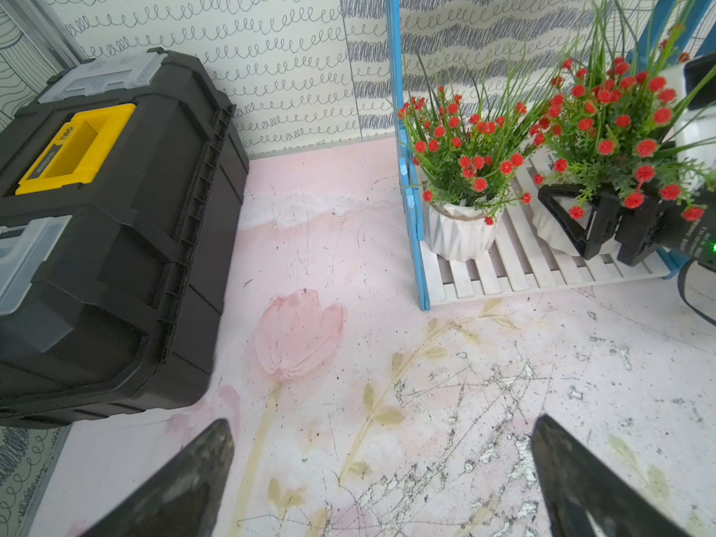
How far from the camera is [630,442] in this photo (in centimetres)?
25.5

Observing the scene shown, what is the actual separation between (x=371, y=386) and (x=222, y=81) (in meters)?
0.491

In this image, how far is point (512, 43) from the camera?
18.17 inches

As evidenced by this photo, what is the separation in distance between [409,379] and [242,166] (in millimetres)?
420

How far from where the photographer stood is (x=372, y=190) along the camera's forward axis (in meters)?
0.481

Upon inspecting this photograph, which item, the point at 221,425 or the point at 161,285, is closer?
the point at 221,425

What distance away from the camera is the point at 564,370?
0.295 metres

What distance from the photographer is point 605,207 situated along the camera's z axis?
232 millimetres

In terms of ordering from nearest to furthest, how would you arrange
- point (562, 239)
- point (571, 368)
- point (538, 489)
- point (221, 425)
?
point (221, 425), point (538, 489), point (571, 368), point (562, 239)

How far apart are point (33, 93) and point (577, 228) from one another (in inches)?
26.44

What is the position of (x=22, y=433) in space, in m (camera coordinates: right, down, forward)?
(-0.365, 0.170, 0.372)

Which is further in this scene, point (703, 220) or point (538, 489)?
point (538, 489)

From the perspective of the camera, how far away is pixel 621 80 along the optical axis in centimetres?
18.9

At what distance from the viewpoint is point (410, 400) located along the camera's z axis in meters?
0.308

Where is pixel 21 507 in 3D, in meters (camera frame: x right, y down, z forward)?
(-0.346, 0.233, 0.353)

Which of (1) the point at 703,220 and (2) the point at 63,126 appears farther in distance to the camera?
(2) the point at 63,126

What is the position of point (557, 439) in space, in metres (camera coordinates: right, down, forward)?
(0.055, 0.044, 0.080)

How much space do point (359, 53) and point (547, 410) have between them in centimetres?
51.5

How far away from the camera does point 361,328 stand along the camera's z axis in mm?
360

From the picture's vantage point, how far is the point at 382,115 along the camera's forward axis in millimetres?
552

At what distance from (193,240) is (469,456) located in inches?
13.39

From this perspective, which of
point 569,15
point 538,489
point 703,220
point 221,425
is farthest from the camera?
point 569,15

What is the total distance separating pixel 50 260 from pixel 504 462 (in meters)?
0.386
